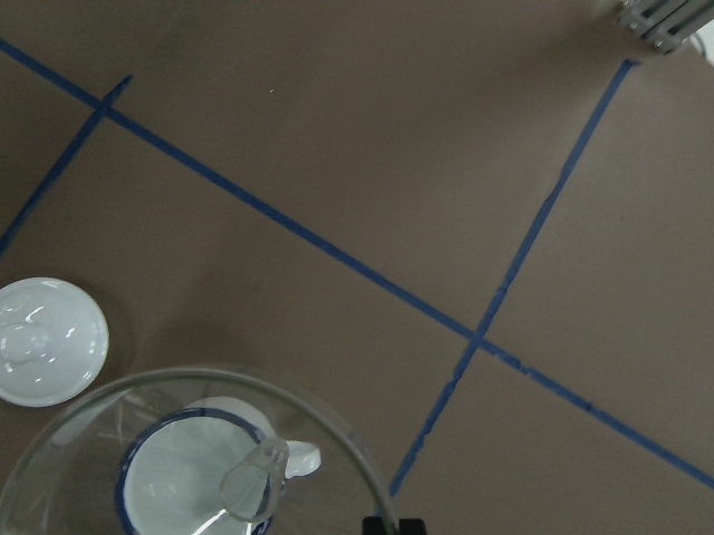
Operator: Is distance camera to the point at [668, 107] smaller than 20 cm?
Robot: no
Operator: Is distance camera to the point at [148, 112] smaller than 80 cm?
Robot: yes
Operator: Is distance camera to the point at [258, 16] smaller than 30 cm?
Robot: no
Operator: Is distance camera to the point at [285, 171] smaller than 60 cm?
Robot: yes
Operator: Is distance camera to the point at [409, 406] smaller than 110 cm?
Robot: yes
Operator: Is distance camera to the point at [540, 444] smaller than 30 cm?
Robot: no
